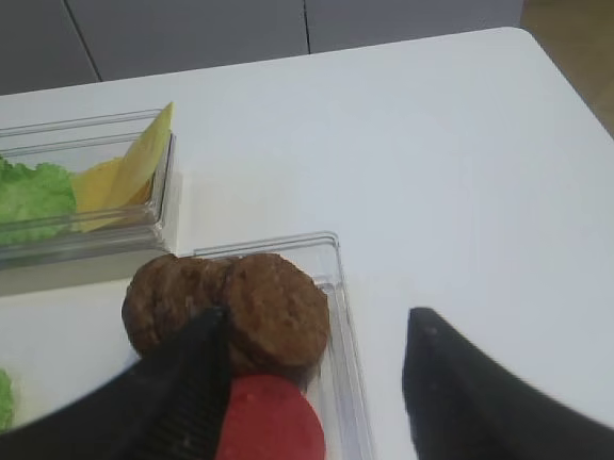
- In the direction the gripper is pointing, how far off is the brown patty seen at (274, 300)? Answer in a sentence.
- Only counting the approach direction, the brown patty seen at (274, 300) is forward of the fingertip plane by 22.4 centimetres.
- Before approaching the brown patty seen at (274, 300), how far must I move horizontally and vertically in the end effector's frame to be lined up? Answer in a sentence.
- To line the gripper up with the brown patty seen at (274, 300) in its own frame, it should move 3.0 centimetres left and 10.9 centimetres down.
